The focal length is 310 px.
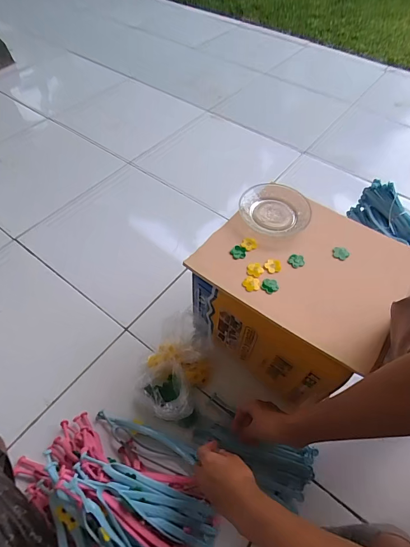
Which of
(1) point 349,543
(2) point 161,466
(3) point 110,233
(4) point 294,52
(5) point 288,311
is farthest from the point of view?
(4) point 294,52

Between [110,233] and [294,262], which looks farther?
[110,233]

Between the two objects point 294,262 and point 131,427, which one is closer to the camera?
point 294,262

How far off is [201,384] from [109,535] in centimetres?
25.8

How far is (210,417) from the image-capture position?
0.554 meters

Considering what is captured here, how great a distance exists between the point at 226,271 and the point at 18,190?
899 mm

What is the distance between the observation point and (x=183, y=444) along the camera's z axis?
538 millimetres

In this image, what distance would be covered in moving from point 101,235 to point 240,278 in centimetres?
59.4

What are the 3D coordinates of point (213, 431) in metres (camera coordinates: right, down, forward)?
(0.015, 0.272, 0.544)

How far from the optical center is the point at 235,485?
35.3 cm

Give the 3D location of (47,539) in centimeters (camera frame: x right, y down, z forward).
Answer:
(-21.0, 35.3, 41.8)

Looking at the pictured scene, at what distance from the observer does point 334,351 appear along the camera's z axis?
385 millimetres

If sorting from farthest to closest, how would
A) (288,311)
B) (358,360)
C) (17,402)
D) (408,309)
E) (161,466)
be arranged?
(17,402) → (161,466) → (288,311) → (358,360) → (408,309)

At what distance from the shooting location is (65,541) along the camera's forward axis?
42.0 centimetres

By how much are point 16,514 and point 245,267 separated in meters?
0.451

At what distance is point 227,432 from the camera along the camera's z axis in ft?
1.766

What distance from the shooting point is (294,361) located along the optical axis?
451 mm

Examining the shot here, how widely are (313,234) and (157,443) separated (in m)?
0.431

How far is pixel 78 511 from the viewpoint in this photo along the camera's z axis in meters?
0.412

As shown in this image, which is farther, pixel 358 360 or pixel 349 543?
pixel 358 360

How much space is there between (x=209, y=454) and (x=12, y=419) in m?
0.490

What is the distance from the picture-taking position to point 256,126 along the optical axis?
1647 millimetres

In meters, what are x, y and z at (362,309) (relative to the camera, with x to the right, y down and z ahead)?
(0.208, 0.048, 0.417)
